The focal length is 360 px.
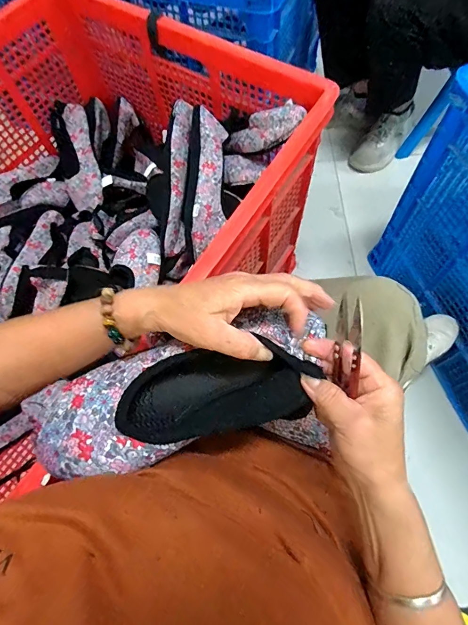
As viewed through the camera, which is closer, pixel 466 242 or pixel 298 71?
pixel 298 71

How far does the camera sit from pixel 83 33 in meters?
0.835

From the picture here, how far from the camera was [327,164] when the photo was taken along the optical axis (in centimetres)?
126.0

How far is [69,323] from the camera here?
1.004 ft

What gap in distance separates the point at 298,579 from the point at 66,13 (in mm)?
1081

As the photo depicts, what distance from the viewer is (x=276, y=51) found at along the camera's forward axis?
881 mm

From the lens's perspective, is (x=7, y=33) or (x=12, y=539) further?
(x=7, y=33)

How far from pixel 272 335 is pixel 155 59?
71.4 centimetres

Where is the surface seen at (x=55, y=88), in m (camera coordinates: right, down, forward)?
(-0.418, -0.522, 0.852)

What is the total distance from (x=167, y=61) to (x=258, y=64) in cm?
21.3

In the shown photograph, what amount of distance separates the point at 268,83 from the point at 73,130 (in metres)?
0.500

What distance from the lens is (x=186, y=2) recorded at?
796 millimetres

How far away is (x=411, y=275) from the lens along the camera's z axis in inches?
35.42

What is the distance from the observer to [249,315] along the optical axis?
1.083ft

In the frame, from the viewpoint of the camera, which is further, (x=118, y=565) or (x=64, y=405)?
(x=64, y=405)

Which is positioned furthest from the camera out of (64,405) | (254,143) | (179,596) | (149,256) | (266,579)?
(149,256)

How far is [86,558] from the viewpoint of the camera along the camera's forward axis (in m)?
0.204

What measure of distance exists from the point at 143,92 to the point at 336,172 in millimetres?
677

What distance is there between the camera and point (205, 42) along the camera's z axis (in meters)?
0.683

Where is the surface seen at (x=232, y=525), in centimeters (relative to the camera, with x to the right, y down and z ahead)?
(-0.1, 14.6, 25.0)

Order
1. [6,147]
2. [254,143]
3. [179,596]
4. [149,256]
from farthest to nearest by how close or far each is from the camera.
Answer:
[6,147]
[149,256]
[254,143]
[179,596]

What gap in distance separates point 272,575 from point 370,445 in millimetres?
105

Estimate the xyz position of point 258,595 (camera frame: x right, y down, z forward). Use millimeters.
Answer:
(14, 164, 212)
